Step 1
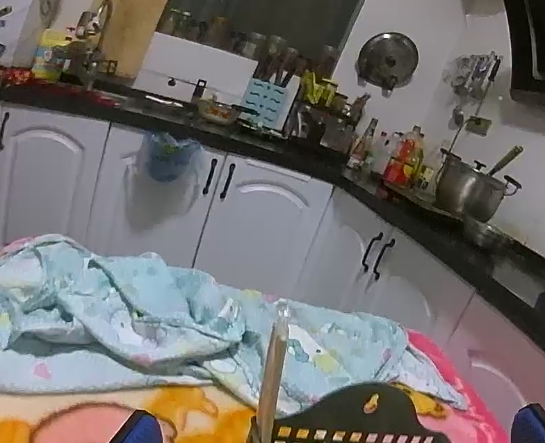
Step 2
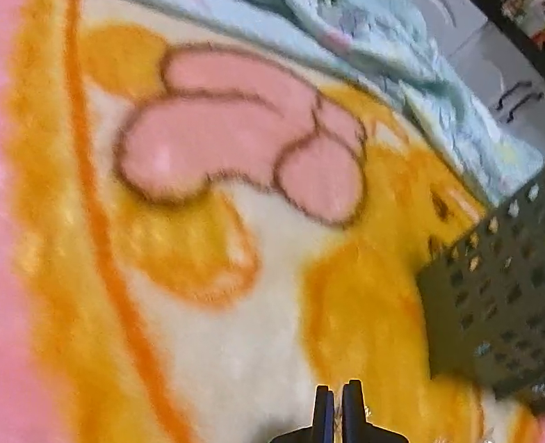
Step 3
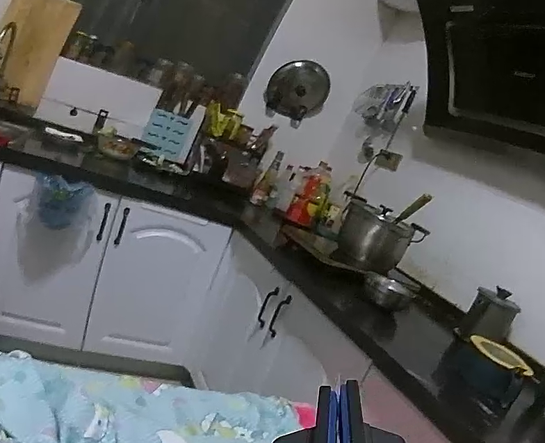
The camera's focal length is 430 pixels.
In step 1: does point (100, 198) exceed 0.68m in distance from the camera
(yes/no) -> Yes.
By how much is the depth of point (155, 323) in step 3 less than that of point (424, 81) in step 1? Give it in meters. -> 0.55m.
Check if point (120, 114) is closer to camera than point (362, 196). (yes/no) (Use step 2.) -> Yes.
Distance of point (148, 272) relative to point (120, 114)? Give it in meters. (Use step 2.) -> Roughly 0.08m.
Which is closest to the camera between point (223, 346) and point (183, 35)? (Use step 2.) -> Point (223, 346).
